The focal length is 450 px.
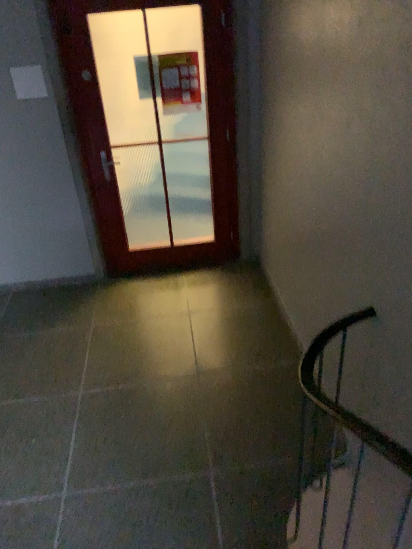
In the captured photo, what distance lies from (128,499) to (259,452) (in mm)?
683

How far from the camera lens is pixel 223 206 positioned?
380cm

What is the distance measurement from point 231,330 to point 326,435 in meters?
1.15

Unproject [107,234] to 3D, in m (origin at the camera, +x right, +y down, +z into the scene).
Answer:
(-0.82, -0.29, 3.79)

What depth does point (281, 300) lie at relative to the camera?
3316mm

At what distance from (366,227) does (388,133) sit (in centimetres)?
39

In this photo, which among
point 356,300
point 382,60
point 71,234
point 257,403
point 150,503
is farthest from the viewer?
point 71,234

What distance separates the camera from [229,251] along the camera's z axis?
13.1ft

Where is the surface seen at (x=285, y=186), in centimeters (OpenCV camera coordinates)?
(51, -52, 287)

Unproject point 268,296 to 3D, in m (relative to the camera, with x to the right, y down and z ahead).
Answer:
(0.49, 0.21, 3.55)

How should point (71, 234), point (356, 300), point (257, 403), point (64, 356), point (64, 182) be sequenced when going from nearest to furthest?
point (356, 300), point (257, 403), point (64, 356), point (64, 182), point (71, 234)

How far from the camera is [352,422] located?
1.54 metres

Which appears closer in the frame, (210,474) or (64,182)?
(210,474)

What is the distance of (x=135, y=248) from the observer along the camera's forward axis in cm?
390

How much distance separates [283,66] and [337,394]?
1806mm

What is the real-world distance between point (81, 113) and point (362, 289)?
2.43 meters

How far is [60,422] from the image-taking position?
8.48 ft

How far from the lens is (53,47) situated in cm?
306

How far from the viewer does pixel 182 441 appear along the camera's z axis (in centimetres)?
242

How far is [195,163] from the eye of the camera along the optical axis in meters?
3.60

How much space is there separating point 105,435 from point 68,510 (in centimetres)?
43

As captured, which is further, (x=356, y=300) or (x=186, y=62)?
(x=186, y=62)

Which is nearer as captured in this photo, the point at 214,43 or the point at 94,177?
the point at 214,43
